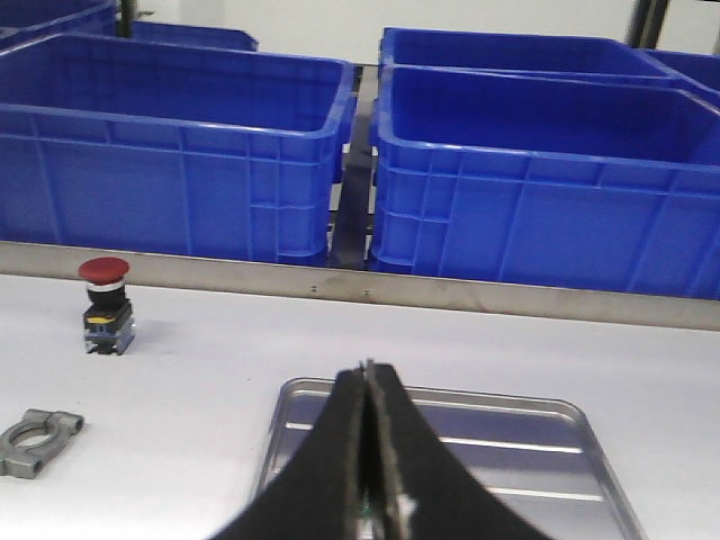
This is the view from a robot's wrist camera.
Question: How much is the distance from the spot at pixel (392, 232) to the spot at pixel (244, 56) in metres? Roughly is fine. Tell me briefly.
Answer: Somewhere around 0.38m.

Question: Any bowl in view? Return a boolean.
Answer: false

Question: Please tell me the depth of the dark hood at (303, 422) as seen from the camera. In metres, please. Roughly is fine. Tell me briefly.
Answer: I don't see the dark hood anywhere in the frame.

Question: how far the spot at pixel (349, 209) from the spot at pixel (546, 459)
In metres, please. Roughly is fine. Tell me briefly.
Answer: Somewhere around 0.40m.

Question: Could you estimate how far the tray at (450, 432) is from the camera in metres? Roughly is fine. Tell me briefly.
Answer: Close to 0.41m.

